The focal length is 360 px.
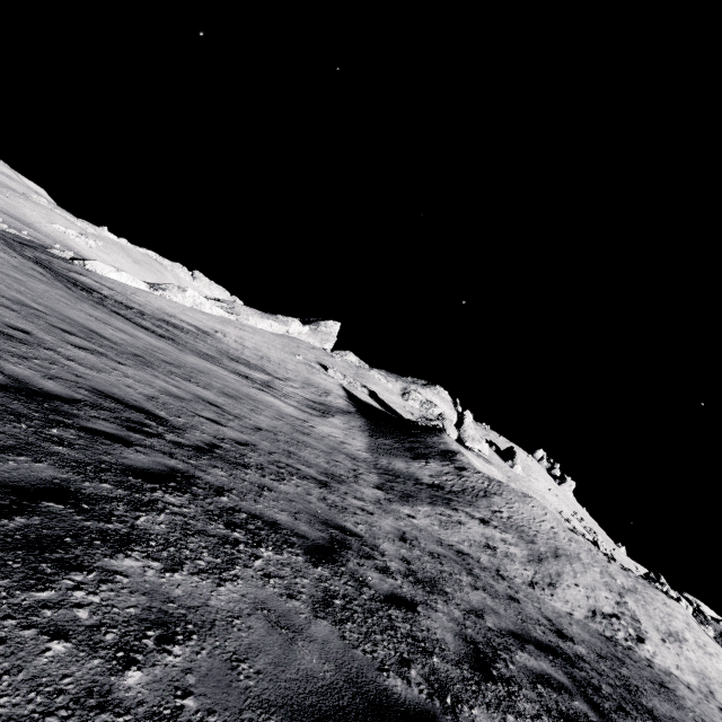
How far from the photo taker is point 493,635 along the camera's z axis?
5.31 m

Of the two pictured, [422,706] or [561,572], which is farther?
[561,572]

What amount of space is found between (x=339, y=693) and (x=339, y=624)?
33.3 inches

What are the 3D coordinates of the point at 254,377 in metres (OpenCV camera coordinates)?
(-6.47, 0.99, 21.92)

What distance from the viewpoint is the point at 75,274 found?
21.0 m

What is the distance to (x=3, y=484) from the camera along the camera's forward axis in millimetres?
2441

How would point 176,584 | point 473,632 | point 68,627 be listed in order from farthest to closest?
point 473,632 > point 176,584 > point 68,627

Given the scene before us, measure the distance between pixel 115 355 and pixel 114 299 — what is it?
14.2 m

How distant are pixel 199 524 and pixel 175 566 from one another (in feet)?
2.82

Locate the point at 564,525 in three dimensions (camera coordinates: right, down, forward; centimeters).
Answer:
(1123, 905, 1991)

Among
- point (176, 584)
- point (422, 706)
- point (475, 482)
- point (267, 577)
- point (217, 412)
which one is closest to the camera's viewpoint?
point (176, 584)

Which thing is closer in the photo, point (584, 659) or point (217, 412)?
point (584, 659)

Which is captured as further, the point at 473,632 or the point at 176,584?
the point at 473,632

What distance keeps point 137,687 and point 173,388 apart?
8.62m

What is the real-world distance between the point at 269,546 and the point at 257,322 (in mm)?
40351

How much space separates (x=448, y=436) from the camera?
26.0 meters

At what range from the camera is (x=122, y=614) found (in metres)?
1.93

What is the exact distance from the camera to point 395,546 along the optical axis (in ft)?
23.6

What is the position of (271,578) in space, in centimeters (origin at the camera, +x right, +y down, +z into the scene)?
(-80, 194, 322)

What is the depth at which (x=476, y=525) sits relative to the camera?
13.4m

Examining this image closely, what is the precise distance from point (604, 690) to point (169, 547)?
286 inches

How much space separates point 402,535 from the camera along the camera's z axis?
27.3 ft

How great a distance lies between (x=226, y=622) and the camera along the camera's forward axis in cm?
233
